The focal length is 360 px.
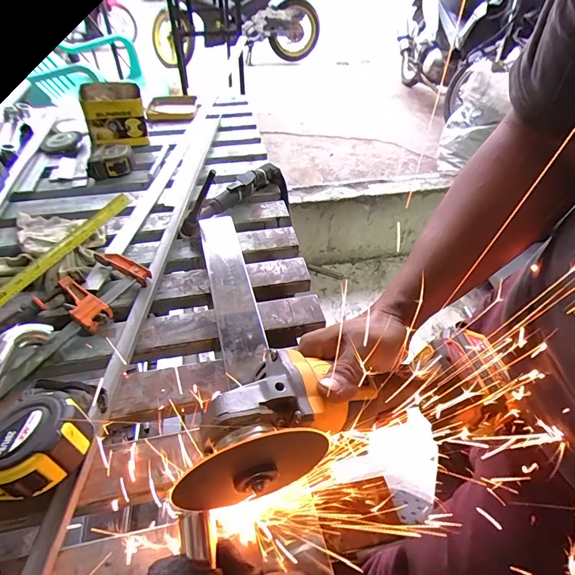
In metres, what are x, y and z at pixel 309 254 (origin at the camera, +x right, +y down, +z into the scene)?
(0.107, -0.157, 1.742)

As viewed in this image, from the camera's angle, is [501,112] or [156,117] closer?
[156,117]

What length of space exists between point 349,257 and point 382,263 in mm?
167

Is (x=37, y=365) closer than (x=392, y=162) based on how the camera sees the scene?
Yes

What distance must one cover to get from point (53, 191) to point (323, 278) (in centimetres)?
127.7

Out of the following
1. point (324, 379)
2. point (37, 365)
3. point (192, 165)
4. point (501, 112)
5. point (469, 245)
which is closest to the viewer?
point (324, 379)

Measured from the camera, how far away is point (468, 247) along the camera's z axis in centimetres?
34.4

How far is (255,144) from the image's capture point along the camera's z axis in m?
0.782

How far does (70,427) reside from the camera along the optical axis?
0.304m

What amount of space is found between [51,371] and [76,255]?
15.8cm

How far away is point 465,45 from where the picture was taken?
200.3 cm

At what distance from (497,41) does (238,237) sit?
1.967 m

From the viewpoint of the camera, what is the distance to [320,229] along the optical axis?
1641mm

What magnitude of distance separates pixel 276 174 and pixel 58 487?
53.5cm

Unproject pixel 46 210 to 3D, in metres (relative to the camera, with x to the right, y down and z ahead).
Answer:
(-0.398, -0.128, 0.603)

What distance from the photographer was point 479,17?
1878 mm

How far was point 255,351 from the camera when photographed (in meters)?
0.389

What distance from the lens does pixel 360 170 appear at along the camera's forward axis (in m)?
1.916

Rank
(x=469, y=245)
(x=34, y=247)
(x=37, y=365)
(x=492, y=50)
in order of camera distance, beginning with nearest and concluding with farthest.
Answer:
(x=469, y=245)
(x=37, y=365)
(x=34, y=247)
(x=492, y=50)

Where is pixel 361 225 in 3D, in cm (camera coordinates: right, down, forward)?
(33.5, -28.1, 165.0)

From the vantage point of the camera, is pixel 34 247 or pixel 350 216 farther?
pixel 350 216

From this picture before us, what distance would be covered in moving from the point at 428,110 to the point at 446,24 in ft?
1.504

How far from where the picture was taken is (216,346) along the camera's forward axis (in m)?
0.440
